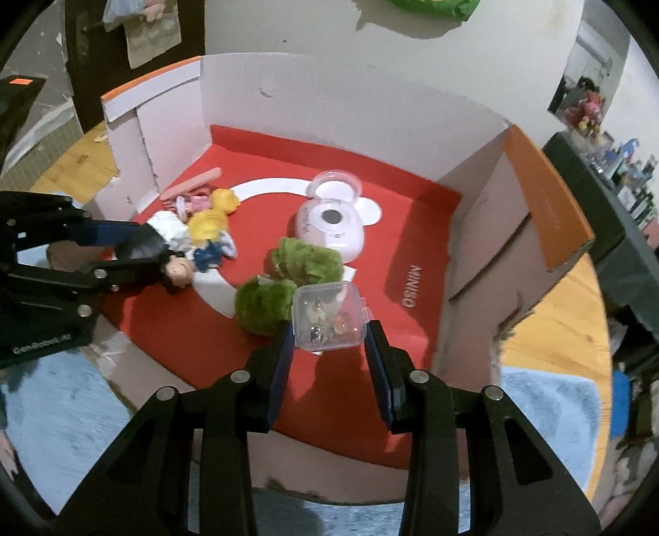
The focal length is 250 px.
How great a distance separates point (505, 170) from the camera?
5.31 inches

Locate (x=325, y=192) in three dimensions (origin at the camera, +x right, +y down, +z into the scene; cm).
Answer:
(-0.2, -5.8, 20.4)

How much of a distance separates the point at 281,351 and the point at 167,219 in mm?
122

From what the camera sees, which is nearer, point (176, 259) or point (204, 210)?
point (176, 259)

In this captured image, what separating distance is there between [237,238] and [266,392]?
0.128 m

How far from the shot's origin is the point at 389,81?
0.486 feet

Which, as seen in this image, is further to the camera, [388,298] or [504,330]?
[388,298]

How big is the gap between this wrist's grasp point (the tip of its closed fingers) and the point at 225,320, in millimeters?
62

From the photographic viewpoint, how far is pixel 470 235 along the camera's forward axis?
0.562ft

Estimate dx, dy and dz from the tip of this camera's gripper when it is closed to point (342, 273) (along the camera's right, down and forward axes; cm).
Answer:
(0.7, -3.0, 1.3)

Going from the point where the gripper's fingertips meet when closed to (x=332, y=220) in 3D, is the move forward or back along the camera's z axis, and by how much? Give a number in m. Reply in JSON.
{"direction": "forward", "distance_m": 0.034}

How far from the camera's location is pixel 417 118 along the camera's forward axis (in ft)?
0.527

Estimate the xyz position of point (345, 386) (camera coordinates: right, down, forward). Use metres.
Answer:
(0.010, 0.065, 0.122)

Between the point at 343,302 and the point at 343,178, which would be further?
the point at 343,178

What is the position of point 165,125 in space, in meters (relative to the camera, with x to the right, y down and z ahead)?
(-0.145, -0.124, 0.170)

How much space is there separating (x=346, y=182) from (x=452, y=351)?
0.511 feet

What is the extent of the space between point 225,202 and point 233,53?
0.142m

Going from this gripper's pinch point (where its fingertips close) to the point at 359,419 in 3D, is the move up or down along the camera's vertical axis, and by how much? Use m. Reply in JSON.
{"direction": "down", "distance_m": 0.043}

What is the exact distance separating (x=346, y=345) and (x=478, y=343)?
70mm

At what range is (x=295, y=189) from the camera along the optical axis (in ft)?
0.698

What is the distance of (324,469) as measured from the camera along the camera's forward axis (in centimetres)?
9.7

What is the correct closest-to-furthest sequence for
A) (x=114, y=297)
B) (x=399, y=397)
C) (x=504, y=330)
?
1. (x=399, y=397)
2. (x=504, y=330)
3. (x=114, y=297)

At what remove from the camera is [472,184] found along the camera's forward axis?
176mm

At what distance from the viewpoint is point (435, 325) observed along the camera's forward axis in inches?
5.84

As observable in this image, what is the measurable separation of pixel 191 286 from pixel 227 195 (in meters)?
0.073

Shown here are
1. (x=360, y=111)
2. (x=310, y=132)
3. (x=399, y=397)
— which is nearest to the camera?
(x=399, y=397)

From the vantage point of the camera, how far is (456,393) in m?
0.070
